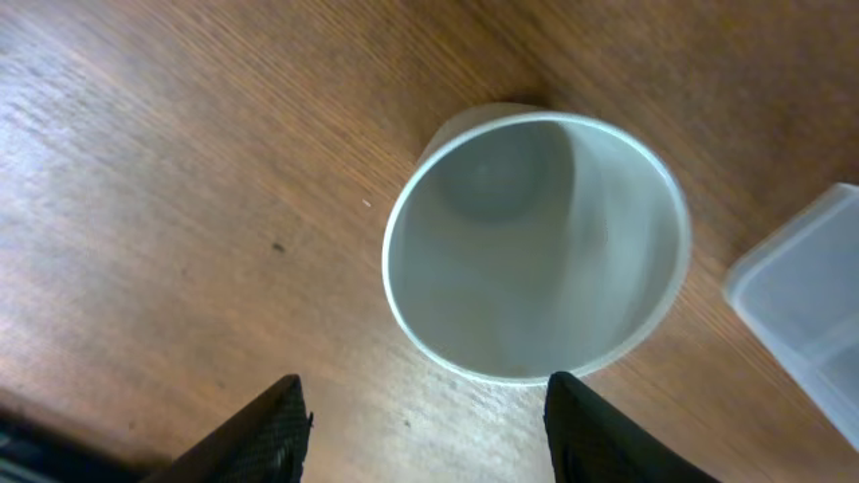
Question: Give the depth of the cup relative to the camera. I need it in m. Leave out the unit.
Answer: 0.182

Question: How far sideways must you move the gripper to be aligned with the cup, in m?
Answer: 0.046 to the right

